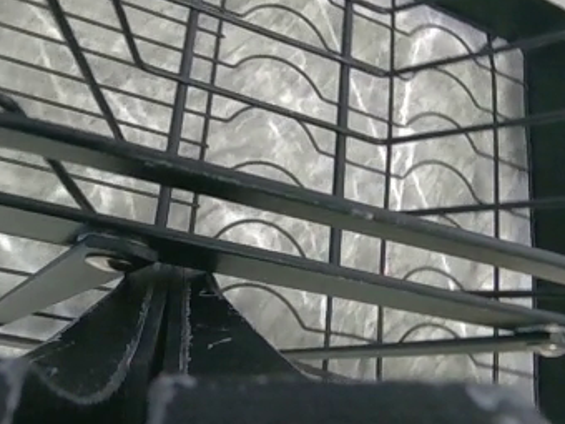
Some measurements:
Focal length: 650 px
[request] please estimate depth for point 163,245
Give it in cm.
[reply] 12.1
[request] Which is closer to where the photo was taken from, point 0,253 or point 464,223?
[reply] point 0,253
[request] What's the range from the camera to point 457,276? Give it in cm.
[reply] 46.5
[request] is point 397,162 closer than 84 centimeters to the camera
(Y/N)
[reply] Y
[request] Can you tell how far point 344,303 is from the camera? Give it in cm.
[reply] 41.6
